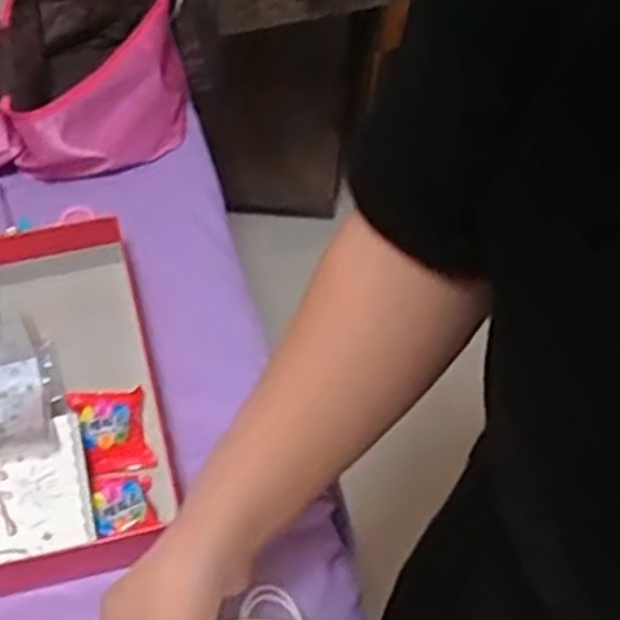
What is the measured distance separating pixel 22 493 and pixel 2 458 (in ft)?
0.101

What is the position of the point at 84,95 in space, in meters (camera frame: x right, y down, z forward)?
(-0.201, -0.192, 0.776)

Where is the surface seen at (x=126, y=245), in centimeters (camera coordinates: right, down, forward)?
(-17.0, -5.9, 80.0)

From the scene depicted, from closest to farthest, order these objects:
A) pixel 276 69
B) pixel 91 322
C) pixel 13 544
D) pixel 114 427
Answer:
pixel 13 544 < pixel 114 427 < pixel 91 322 < pixel 276 69

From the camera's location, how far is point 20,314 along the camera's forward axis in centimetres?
74.2

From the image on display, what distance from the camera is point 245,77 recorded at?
1.298 meters

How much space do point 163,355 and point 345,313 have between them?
378 mm

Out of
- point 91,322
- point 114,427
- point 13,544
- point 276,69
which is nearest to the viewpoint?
point 13,544

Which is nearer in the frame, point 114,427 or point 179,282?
point 114,427

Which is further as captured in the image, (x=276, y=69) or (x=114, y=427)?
(x=276, y=69)

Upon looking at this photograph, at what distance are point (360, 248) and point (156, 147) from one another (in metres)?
0.492

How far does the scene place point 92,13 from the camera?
92.3 centimetres

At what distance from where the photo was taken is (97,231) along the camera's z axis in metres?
0.768

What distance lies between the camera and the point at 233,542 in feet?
1.441

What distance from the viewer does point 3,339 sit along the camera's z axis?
0.724 metres

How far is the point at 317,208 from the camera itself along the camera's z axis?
1.468 m

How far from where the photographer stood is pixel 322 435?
43.7 centimetres

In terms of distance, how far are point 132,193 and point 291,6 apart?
10.13 inches

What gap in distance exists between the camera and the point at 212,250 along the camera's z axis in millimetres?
832

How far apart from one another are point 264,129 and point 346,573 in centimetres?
85.5

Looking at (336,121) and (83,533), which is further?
(336,121)

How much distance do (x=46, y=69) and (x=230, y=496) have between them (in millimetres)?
644

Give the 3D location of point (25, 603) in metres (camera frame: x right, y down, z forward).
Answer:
(-0.210, 0.217, 0.626)
